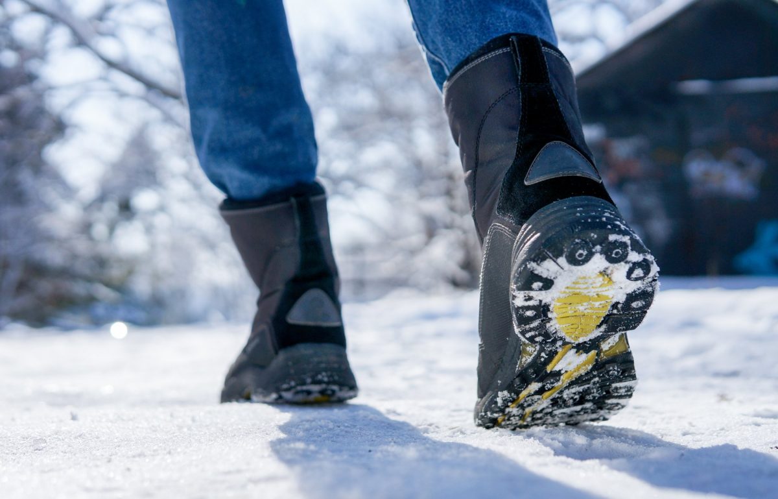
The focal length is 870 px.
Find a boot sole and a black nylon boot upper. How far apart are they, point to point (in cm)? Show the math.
Boot sole: pixel (572, 316), depth ≈ 53.8 cm
Black nylon boot upper: pixel (515, 165), depth ≈ 59.0 cm
Difference in the image plane ≈ 10.2 cm
Depth difference = 59.0 − 53.8 = 5.2 cm
Straight-line distance = √(difference in the image plane² + depth difference²) = √(10.2² + 5.2²) = 11.4 cm
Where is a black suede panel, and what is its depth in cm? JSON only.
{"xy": [535, 137], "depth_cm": 59.3}
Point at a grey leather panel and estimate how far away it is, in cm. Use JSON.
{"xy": [559, 164], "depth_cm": 57.7}
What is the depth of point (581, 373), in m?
0.57
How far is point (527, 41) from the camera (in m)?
0.61
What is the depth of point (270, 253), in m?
0.80
